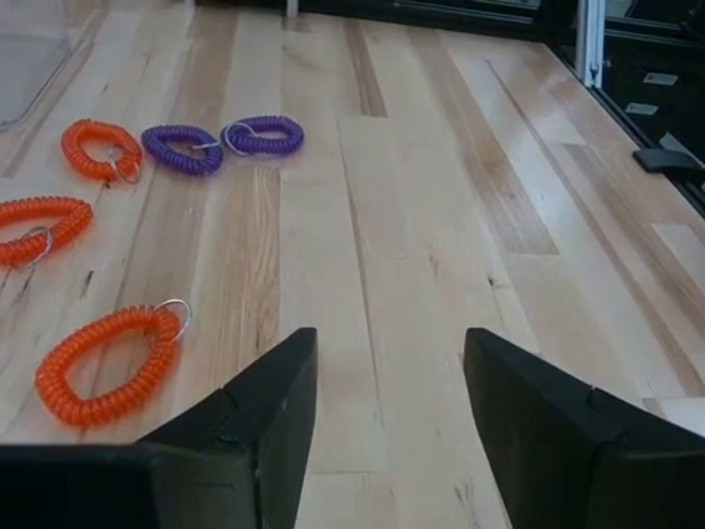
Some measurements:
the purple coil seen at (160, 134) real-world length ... 57 mm.
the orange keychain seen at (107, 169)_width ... 52 mm.
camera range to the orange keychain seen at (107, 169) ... 292 mm.
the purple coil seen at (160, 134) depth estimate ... 322 mm.
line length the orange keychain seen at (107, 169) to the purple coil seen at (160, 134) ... 47 mm.
